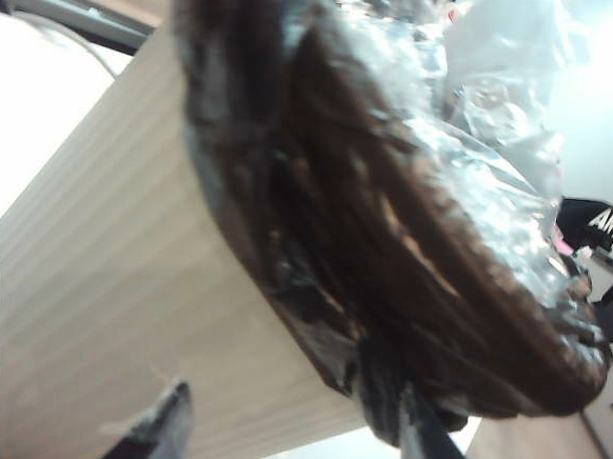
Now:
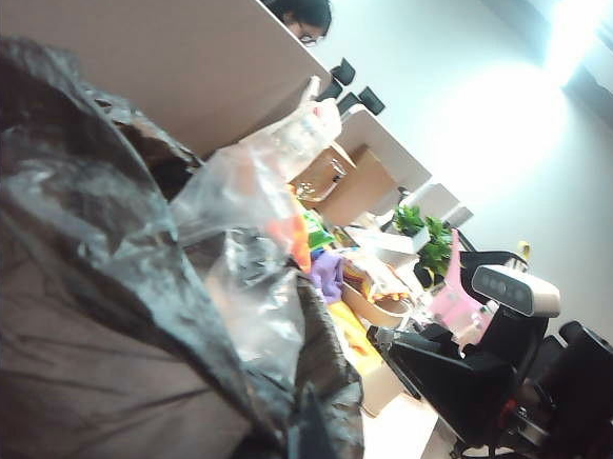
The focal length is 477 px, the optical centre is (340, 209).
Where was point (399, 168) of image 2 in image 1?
hidden
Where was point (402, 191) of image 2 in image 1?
hidden
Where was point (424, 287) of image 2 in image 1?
hidden
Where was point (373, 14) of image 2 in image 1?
out of view
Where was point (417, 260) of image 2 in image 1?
hidden
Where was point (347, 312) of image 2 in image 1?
hidden
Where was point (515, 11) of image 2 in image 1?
out of view
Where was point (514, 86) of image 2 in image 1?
out of view
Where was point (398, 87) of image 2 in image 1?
hidden
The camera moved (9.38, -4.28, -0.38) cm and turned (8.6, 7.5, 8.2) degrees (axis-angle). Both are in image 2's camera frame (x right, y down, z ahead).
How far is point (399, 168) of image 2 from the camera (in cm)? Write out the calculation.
In image 1: hidden, so can't triangulate
Depth by eye: about 185.4 cm
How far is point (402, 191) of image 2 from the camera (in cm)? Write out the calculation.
In image 1: hidden, so can't triangulate
Depth by eye: about 211.0 cm
